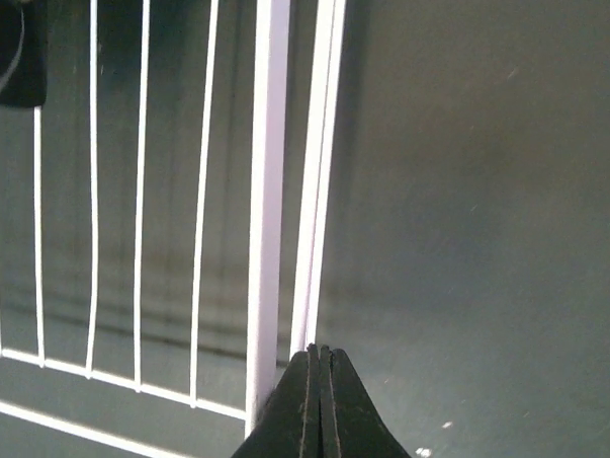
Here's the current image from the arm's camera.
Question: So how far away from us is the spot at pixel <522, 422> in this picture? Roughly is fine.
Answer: 16 centimeters

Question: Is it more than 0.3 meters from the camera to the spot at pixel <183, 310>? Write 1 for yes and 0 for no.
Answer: 0

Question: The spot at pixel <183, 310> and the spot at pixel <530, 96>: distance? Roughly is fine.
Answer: 18 centimeters

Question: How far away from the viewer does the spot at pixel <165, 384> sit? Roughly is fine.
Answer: 21 centimeters

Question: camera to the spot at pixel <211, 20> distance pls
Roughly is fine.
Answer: 18 centimeters

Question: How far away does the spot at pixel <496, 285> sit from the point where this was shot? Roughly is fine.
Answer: 16 centimeters

